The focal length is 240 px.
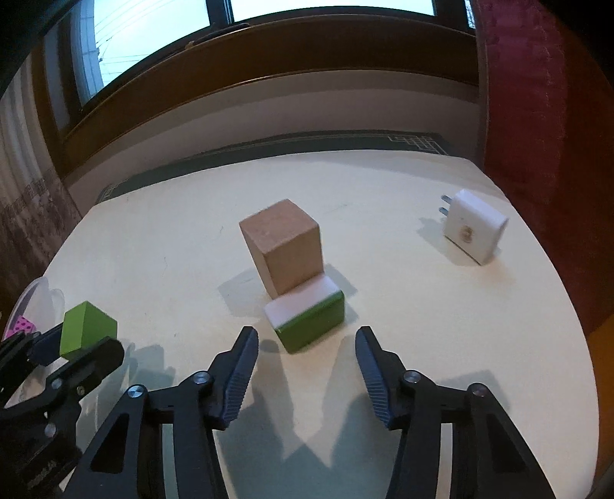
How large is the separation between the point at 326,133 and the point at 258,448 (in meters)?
0.433

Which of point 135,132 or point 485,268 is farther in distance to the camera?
point 135,132

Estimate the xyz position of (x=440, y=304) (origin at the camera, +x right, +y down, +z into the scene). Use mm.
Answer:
(84, 22, 135)

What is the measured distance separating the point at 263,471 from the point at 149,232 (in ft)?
0.885

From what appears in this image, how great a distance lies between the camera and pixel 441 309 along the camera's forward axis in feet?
0.434

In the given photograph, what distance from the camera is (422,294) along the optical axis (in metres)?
0.142

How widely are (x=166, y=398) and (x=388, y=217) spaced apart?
199mm

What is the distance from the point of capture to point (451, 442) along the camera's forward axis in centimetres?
8.0

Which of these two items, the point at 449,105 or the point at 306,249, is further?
the point at 449,105

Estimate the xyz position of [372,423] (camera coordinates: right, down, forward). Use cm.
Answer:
(3.1, 7.5, 9.7)

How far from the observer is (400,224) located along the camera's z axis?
188 millimetres

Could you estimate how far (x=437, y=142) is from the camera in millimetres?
319

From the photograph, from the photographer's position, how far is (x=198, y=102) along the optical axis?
32.6 centimetres

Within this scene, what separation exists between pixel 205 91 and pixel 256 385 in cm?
46.0

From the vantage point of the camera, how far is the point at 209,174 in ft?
1.013

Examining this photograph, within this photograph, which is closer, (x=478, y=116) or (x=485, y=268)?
(x=485, y=268)

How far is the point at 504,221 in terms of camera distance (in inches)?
4.81

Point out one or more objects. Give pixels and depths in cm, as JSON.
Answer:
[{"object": "green-and-white block", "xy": [307, 316], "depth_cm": 11.3}, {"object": "white plug adapter", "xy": [474, 230], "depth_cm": 14.0}, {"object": "tall wooden block", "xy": [286, 245], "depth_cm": 10.3}]
